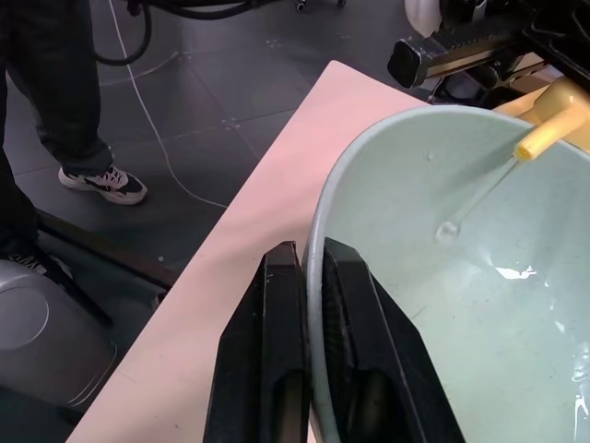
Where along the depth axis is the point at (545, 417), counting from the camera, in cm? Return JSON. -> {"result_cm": 12.9}
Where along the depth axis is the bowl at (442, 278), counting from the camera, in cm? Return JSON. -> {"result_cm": 13.8}
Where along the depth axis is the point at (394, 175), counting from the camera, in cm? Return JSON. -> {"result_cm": 11.4}
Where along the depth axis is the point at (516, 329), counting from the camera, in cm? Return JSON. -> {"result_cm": 13.7}
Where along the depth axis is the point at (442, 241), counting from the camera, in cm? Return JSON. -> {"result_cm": 13.8}
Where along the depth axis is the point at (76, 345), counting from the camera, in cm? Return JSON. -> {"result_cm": 36.1}
